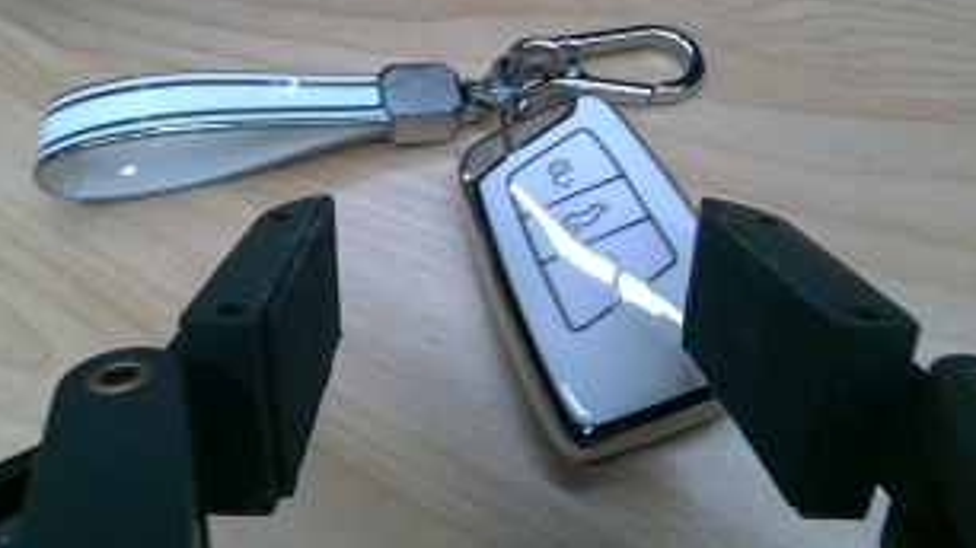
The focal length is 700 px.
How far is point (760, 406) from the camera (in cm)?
7.8
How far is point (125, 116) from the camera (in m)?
0.137
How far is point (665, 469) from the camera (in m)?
0.117
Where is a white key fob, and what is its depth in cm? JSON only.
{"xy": [585, 215], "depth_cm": 12.5}
